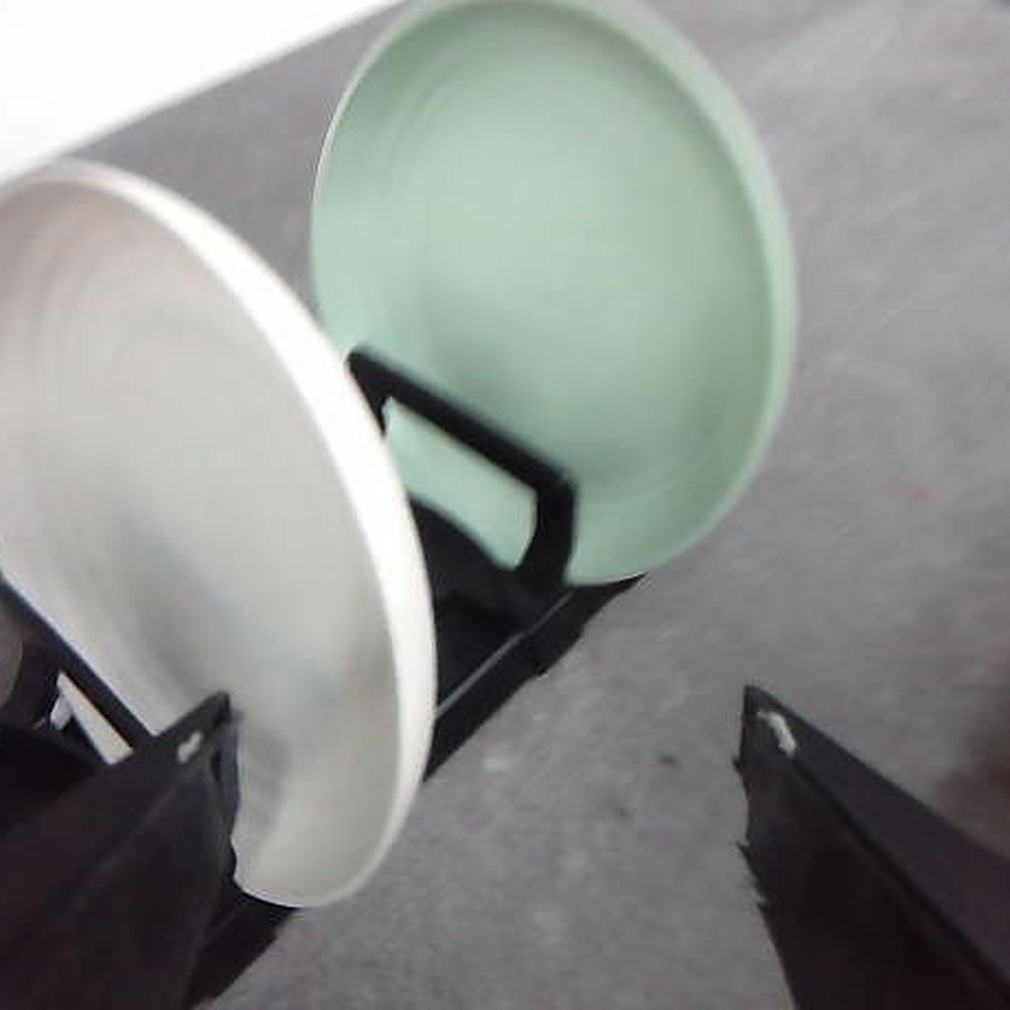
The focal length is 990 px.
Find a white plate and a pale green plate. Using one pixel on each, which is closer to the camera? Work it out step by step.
White plate: at (191, 500), depth ~ 28.2 cm
Pale green plate: at (553, 231), depth ~ 34.3 cm
Compare the depths: 28.2 < 34.3
Closer to the camera: white plate
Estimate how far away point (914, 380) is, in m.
0.45
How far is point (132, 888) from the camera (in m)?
0.09
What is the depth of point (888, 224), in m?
0.53
